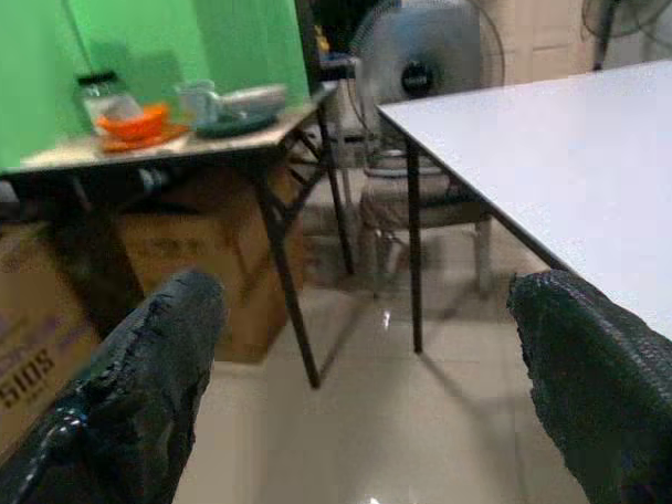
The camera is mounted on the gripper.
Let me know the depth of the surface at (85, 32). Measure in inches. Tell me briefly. In this image, the depth of the surface at (85, 32) is roughly 44.8 in.
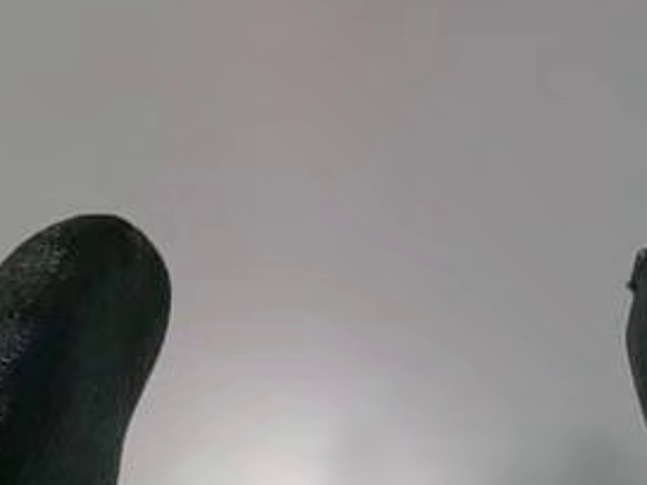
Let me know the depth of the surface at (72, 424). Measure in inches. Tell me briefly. In this image, the depth of the surface at (72, 424) is roughly 3.0 in.
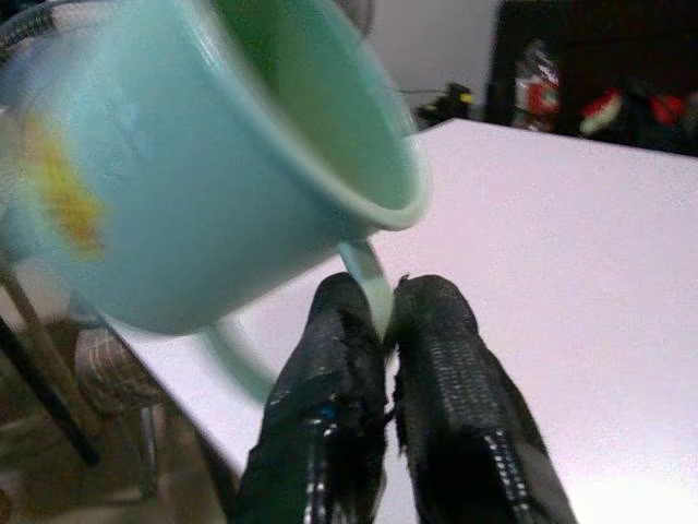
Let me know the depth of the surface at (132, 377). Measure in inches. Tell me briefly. In this image, the depth of the surface at (132, 377) is roughly 28.0 in.
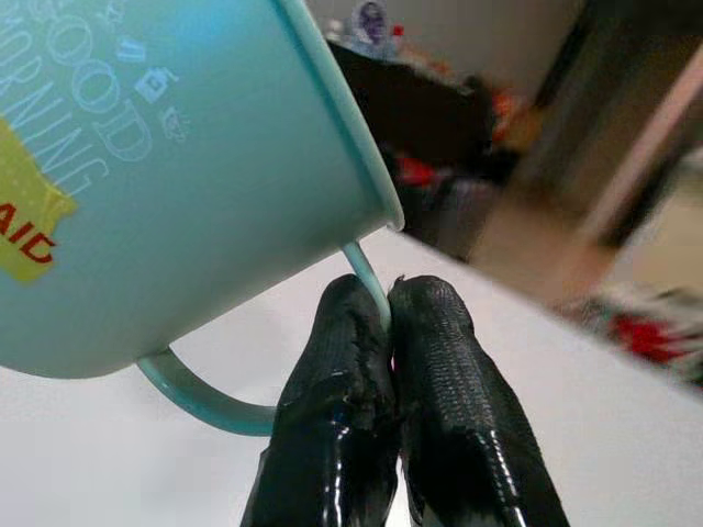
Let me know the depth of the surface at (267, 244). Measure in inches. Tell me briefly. In this image, the depth of the surface at (267, 244) is roughly 3.5 in.
